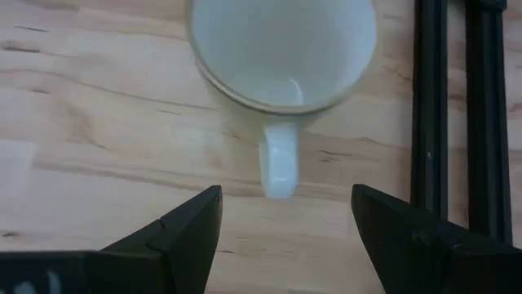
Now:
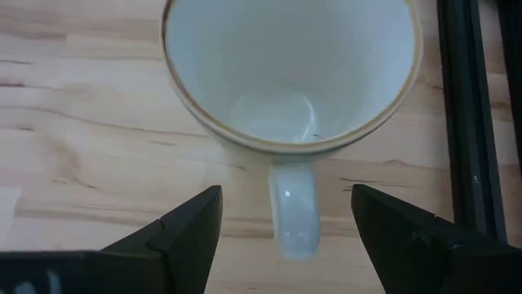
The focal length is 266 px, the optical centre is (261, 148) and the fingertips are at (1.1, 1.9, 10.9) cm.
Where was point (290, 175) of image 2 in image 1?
[280, 134]
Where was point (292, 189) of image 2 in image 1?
[280, 147]
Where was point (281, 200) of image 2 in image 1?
[269, 155]
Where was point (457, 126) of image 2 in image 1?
[420, 112]
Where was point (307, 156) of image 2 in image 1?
[295, 117]
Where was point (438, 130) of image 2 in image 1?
[404, 114]
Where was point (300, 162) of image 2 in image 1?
[289, 121]
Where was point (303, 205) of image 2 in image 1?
[287, 159]
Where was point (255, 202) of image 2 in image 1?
[246, 167]
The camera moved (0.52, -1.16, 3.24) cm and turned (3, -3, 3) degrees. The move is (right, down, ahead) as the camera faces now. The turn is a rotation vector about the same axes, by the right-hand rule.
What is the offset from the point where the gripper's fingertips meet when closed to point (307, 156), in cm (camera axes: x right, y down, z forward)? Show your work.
Same point in image 1: (295, 117)
Lens distortion: small
With the camera's turn undone = (295, 117) rotated by (-3, 3, -3) degrees = (308, 129)
Disparity in y = 129 - 156 = -27 px
Pixels from centre = 129 - 148 = -19 px
Depth = (focal length * move down - pixels from centre * move ahead) / disparity = (266 * (-1.16) - (-19) * 3.24) / (-27) = (-308.56 - (-61.56)) / (-27) = -247 / (-27) = 9.1 cm
Right of the camera = (x - centre x) * depth / focal length = (307 - 261) * 9.1 / 266 = 1.6 cm
Down from the camera = (y - centre y) * depth / focal length = (156 - 148) * 9.1 / 266 = 0.3 cm
From the fingertips = (right, down, depth) - fingertips = (1.6, 0.3, 9.1) - (1.1, 1.9, 10.9) = (0.5, -1.6, -1.8) cm
Is that point where the fingertips would close? no
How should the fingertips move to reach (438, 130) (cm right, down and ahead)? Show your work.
Same point in image 1: (404, 114)
Lens distortion: small
With the camera's turn undone = (404, 114) rotated by (-3, 3, -3) degrees = (420, 119)
Disparity in x = 420 - 438 = -18 px
Pixels from centre = 420 - 261 = 159 px
Depth = (focal length * move right - pixels from centre * move ahead) / disparity = (266 * 0.52 - 159 * 3.24) / (-18) = (138.32 - 515.16) / (-18) = -376.84 / (-18) = 20.9 cm
Right of the camera ~ 14.1 cm
Down from the camera ~ -1.4 cm
From the fingertips = (right, down, depth) - fingertips = (14.1, -1.4, 20.9) - (1.1, 1.9, 10.9) = (13.0, -3.3, 10.0) cm
Is that point where the fingertips would close? no
